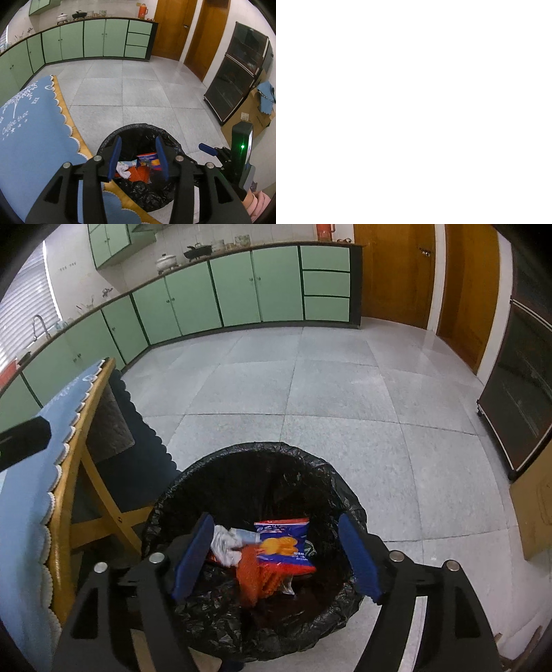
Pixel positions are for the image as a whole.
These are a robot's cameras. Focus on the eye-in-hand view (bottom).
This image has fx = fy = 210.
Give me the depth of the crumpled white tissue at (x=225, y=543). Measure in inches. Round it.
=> ~16 in
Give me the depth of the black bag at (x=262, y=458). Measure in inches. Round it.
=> ~14 in
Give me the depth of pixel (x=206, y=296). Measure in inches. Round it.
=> ~54 in
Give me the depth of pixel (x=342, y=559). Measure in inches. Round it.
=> ~11 in
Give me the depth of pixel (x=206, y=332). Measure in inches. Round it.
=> ~66 in
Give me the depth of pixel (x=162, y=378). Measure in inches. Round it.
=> ~50 in
